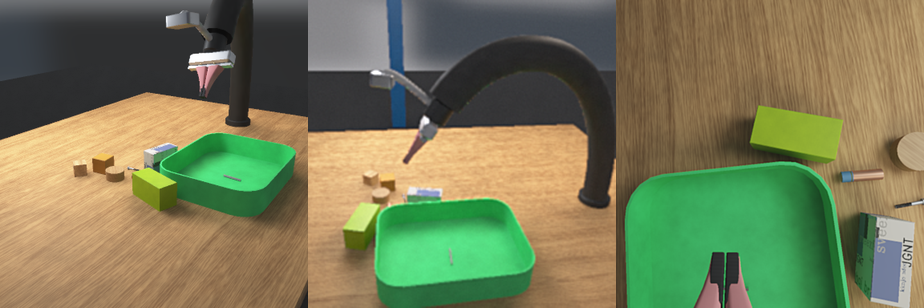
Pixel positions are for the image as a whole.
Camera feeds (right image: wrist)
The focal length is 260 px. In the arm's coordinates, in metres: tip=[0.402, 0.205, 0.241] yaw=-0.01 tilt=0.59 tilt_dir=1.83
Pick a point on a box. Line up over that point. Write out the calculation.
Box: at (885, 259)
Where the gripper would land: (757, 215)
Offset right in the picture ≈ 0.140 m
Offset up in the picture ≈ -0.034 m
Picture right, in the arm's axes = (cos(yaw), sin(yaw)) = (cos(-0.01), sin(-0.01)) = (1.000, -0.010)
Picture up, in the arm's axes = (-sin(yaw), cos(yaw)) = (0.010, 1.000)
Move = offset right × picture right + offset up × picture up = 0.140 × (1.000, -0.010) + (-0.034) × (0.010, 1.000) = (0.140, -0.035) m
Target = tip + move = (0.402, 0.205) + (0.140, -0.035) = (0.542, 0.170) m
Length of the move = √(0.140² + (-0.035)²) = 0.144 m
Lined up already (within 0.02 m)? 0.144 ≥ 0.02, so no
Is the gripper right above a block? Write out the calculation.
Block: at (796, 134)
Where the gripper would land: (757, 215)
Offset right in the picture ≈ 0.050 m
Offset up in the picture ≈ 0.104 m
Picture right, in the arm's axes = (cos(yaw), sin(yaw)) = (cos(-0.01), sin(-0.01)) = (1.000, -0.010)
Picture up, in the arm's axes = (-sin(yaw), cos(yaw)) = (0.010, 1.000)
Move = offset right × picture right + offset up × picture up = 0.050 × (1.000, -0.010) + 0.104 × (0.010, 1.000) = (0.051, 0.103) m
Target = tip + move = (0.402, 0.205) + (0.051, 0.103) = (0.453, 0.308) m
Length of the move = √(0.051² + 0.103²) = 0.115 m
Lined up (within 0.02 m)? 0.115 ≥ 0.02, so no
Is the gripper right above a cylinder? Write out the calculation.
Cylinder: at (914, 152)
Where the gripper would land: (757, 215)
Offset right in the picture ≈ 0.191 m
Offset up in the picture ≈ 0.085 m
Picture right, in the arm's axes = (cos(yaw), sin(yaw)) = (cos(-0.01), sin(-0.01)) = (1.000, -0.010)
Picture up, in the arm's axes = (-sin(yaw), cos(yaw)) = (0.010, 1.000)
Move = offset right × picture right + offset up × picture up = 0.191 × (1.000, -0.010) + 0.085 × (0.010, 1.000) = (0.192, 0.083) m
Target = tip + move = (0.402, 0.205) + (0.192, 0.083) = (0.594, 0.288) m
Length of the move = √(0.192² + 0.083²) = 0.209 m
Lined up (within 0.02 m)? 0.209 ≥ 0.02, so no
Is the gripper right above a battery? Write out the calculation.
Battery: at (862, 175)
Where the gripper would land: (757, 215)
Offset right in the picture ≈ 0.133 m
Offset up in the picture ≈ 0.057 m
Picture right, in the arm's axes = (cos(yaw), sin(yaw)) = (cos(-0.01), sin(-0.01)) = (1.000, -0.010)
Picture up, in the arm's axes = (-sin(yaw), cos(yaw)) = (0.010, 1.000)
Move = offset right × picture right + offset up × picture up = 0.133 × (1.000, -0.010) + 0.057 × (0.010, 1.000) = (0.134, 0.056) m
Target = tip + move = (0.402, 0.205) + (0.134, 0.056) = (0.536, 0.261) m
Length of the move = √(0.134² + 0.056²) = 0.145 m
Lined up (within 0.02 m)? 0.145 ≥ 0.02, so no
